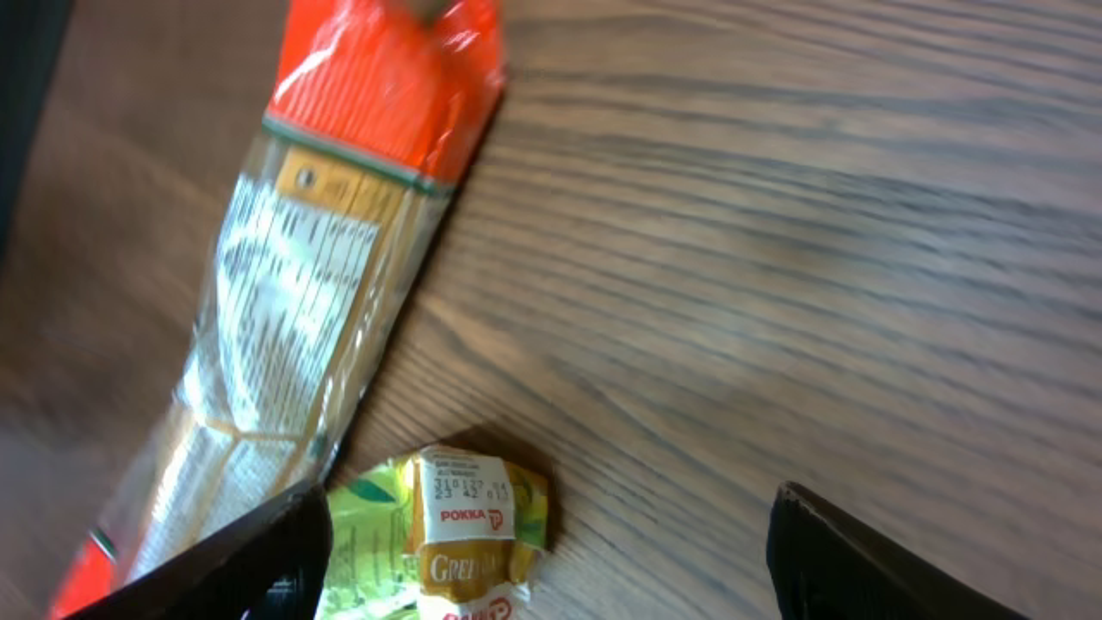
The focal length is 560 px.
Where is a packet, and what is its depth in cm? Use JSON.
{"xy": [391, 80], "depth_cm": 16.2}
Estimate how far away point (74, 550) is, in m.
0.314
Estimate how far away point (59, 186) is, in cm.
31.7
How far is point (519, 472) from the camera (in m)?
0.181
